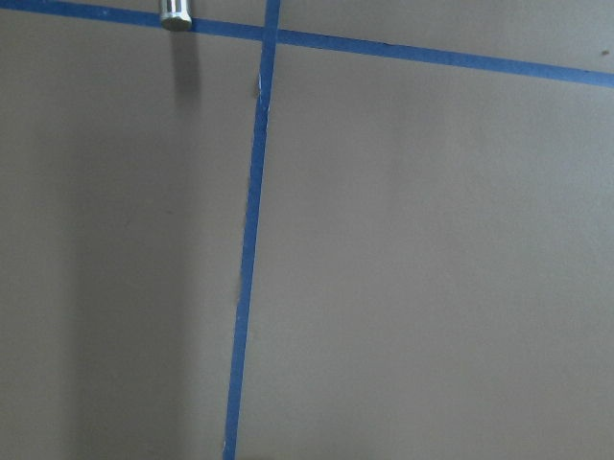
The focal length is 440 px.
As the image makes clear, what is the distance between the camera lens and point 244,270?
342 mm

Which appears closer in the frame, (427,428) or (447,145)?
(447,145)

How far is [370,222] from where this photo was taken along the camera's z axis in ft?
1.13

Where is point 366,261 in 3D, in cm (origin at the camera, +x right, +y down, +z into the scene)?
(4.6, 2.6, 34.8)

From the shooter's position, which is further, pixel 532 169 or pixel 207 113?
pixel 532 169

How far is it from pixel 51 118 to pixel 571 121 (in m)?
0.39

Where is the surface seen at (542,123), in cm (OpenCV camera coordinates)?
(18.4, -8.3, 34.7)

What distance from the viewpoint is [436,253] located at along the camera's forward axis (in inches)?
13.85

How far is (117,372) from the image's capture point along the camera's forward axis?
34.3cm

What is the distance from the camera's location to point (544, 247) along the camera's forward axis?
0.36 meters

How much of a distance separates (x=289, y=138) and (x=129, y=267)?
0.15 metres

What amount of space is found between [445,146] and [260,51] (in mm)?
157

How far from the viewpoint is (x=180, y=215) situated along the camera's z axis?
334mm

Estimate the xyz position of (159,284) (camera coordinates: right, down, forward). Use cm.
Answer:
(-11.3, 4.2, 33.8)

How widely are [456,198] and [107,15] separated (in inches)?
11.45

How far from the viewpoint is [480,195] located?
1.147 ft

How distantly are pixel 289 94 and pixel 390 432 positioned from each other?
28.3 centimetres

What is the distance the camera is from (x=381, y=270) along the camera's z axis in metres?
0.35

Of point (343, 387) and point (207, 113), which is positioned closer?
point (207, 113)

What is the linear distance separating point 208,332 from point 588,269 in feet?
1.02

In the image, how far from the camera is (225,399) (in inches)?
13.84
